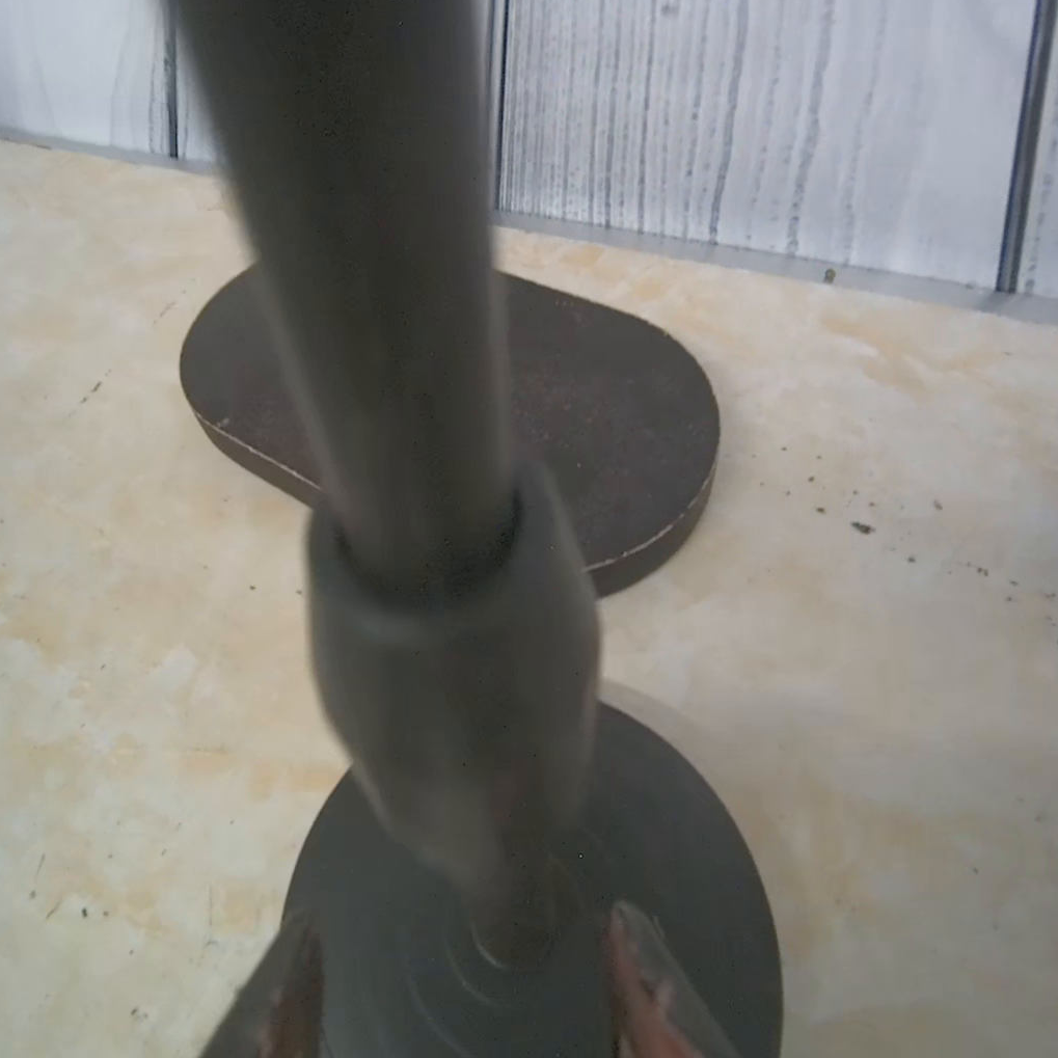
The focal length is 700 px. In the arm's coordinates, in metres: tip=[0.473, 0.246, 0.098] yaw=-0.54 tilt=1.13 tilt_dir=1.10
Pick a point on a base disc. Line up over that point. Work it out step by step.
Base disc: at (446, 1027)
Going straight down, the gripper lands at: (520, 1001)
Error right in the image ≈ -0.013 m
Error up in the image ≈ -0.007 m
Image right, in the arm's axes = (cos(yaw), sin(yaw)) = (cos(-0.54), sin(-0.54)) = (0.858, -0.514)
Image up, in the arm's axes = (-sin(yaw), cos(yaw)) = (0.514, 0.858)
Move = error right · image right + error up · image up = -0.013 · (0.858, -0.514) + (-0.007) · (0.514, 0.858) = (-0.015, 0.001) m
Target = tip + move = (0.473, 0.246) + (-0.015, 0.001) = (0.458, 0.247) m
Distance to move = √((-0.015)² + 0.001²) = 0.015 m
Lined up already (within 0.02 m)? 0.015 < 0.02, so yes
